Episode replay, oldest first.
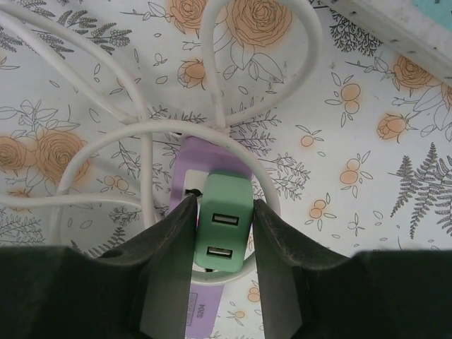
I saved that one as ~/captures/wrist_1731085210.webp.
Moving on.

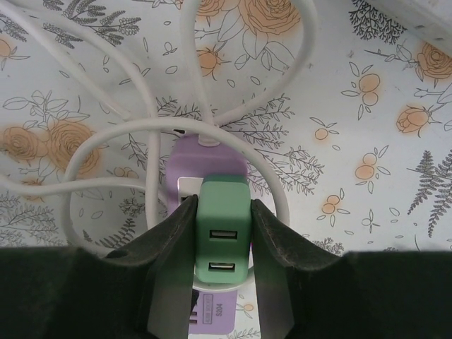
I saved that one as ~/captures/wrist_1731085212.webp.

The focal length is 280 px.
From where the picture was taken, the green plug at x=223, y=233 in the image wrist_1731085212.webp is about 12.7 centimetres away.
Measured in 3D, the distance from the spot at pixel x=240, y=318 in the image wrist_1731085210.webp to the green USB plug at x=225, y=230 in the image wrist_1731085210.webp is 16.6 centimetres.
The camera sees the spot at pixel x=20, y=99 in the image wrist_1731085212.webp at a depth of 19.7 centimetres.
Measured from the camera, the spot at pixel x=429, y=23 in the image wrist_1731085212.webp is 13.9 centimetres away.
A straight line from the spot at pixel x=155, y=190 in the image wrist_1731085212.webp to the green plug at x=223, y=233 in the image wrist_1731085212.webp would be 5.6 centimetres long.
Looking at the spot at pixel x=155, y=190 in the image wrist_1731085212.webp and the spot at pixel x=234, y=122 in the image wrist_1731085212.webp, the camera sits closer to the spot at pixel x=155, y=190 in the image wrist_1731085212.webp.
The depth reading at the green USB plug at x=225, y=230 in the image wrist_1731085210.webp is 13.2 centimetres.
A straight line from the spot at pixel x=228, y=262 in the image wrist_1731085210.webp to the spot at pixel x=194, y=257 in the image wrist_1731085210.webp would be 1.7 centimetres long.
